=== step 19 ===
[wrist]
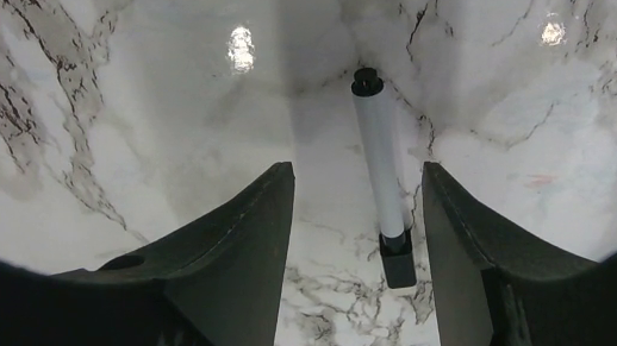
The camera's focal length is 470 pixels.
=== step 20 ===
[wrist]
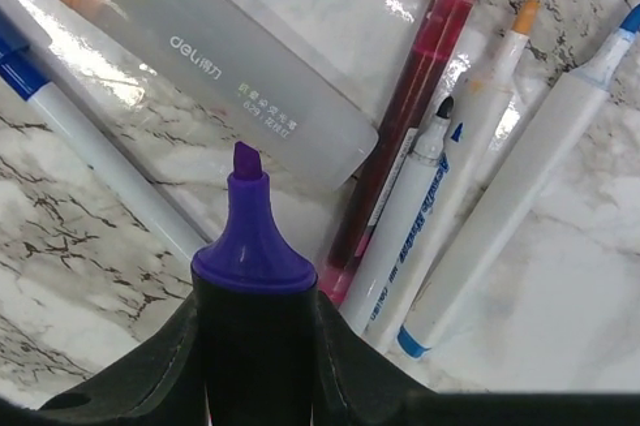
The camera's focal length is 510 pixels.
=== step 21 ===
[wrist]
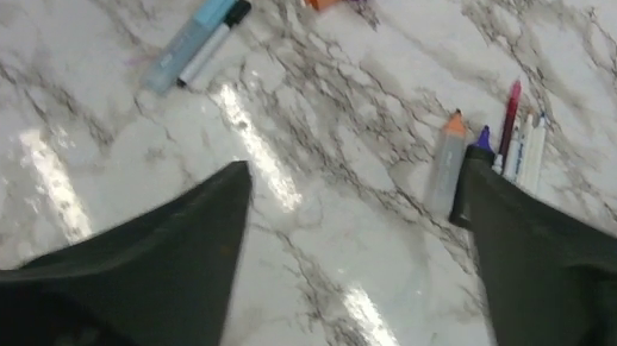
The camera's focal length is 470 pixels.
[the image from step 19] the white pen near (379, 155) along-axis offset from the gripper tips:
9 mm
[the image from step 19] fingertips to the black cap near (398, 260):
57 mm
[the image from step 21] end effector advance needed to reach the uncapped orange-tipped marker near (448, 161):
155 mm
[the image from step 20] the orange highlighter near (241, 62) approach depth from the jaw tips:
28 mm
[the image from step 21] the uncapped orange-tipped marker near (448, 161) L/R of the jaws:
right
